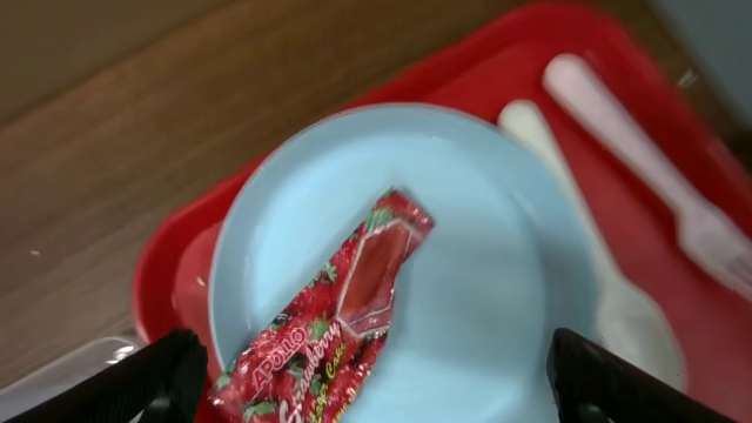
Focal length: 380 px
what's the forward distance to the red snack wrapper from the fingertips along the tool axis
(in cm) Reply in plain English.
7.4 centimeters or so.
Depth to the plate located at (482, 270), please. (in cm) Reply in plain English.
It's roughly 20.1 centimeters from the lens.
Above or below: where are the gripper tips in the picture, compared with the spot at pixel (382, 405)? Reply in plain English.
In the picture, the gripper tips are above the spot at pixel (382, 405).
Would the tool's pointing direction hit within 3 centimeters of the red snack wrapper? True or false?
false
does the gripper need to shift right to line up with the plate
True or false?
true
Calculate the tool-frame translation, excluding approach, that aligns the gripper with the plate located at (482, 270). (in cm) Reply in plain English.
Move the gripper 5.7 centimeters right and 4.3 centimeters down.
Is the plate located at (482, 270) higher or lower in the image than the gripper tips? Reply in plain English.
In the image, the plate located at (482, 270) appears higher than the gripper tips.
